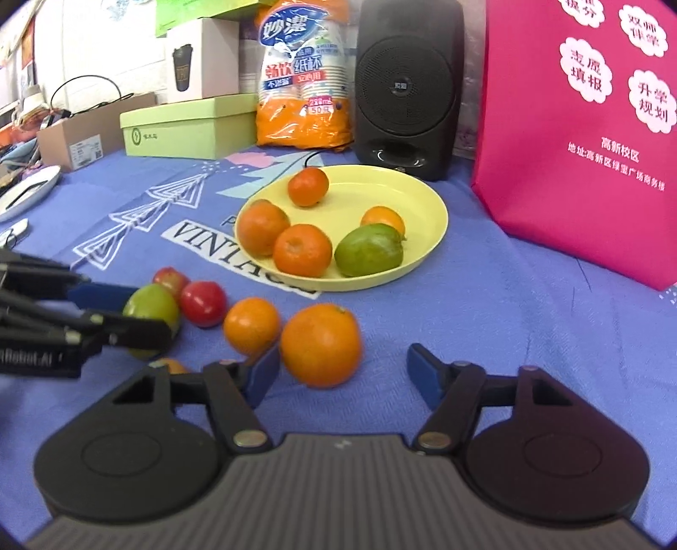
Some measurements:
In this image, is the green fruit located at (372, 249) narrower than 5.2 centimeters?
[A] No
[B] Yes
B
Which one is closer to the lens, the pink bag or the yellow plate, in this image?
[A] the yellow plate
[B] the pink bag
B
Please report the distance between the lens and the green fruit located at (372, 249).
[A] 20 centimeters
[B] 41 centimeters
A
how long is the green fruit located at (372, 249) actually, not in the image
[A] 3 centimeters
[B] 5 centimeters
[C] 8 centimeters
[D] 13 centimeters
B
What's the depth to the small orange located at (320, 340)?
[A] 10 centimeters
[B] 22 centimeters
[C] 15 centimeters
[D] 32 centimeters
C
